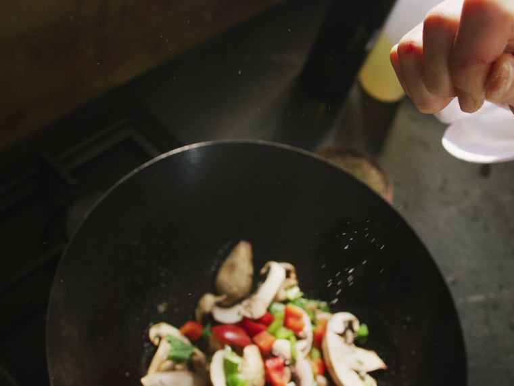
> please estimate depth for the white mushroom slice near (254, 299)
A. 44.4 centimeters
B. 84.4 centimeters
A.
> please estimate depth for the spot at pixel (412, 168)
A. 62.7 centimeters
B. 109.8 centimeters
A.
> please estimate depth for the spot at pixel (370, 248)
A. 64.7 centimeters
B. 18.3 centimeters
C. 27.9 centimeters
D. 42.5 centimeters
D.
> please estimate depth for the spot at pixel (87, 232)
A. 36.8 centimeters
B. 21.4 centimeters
A.
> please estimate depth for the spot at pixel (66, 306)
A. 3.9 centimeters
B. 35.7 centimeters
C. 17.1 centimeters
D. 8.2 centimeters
B.
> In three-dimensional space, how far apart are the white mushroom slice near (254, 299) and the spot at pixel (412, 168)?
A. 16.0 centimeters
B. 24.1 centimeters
B.
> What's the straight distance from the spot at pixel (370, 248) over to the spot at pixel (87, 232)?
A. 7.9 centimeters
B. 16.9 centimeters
B.
